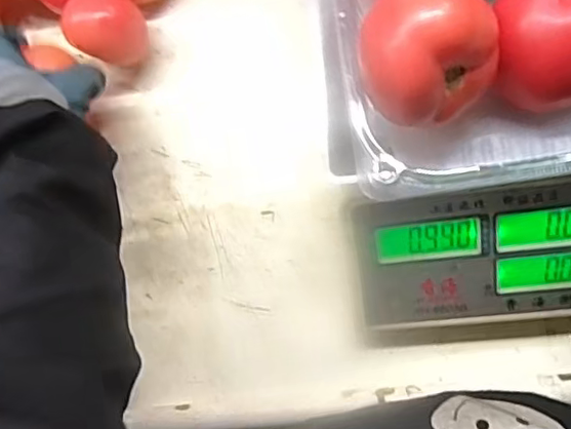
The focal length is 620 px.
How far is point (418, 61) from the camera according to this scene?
31.9 cm

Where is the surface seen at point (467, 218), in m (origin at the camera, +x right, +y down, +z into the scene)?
(0.127, 0.004, 0.427)

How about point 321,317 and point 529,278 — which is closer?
point 529,278

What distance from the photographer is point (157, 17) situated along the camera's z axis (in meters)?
0.577

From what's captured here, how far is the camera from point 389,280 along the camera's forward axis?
0.448m

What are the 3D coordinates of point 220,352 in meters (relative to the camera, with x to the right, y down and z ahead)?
(-0.054, 0.118, 0.520)

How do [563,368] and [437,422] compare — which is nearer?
[437,422]

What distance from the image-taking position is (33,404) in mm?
273

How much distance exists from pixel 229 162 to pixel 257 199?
42 millimetres

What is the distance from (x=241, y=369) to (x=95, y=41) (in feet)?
0.960

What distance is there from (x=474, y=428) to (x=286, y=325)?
236mm

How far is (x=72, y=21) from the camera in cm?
51.7

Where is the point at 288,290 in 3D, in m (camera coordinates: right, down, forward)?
(0.003, 0.066, 0.523)

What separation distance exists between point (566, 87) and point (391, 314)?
0.195m

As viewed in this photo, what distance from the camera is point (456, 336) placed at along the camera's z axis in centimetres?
49.8

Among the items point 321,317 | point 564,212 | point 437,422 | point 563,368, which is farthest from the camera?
point 321,317

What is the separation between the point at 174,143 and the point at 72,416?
1.027ft

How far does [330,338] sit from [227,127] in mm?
204

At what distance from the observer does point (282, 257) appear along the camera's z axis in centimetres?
52.7

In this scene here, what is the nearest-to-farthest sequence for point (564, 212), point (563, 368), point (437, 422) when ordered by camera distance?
point (437, 422) < point (564, 212) < point (563, 368)

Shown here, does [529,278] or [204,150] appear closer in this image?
[529,278]

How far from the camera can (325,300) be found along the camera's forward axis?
51.8 centimetres

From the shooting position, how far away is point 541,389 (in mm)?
449
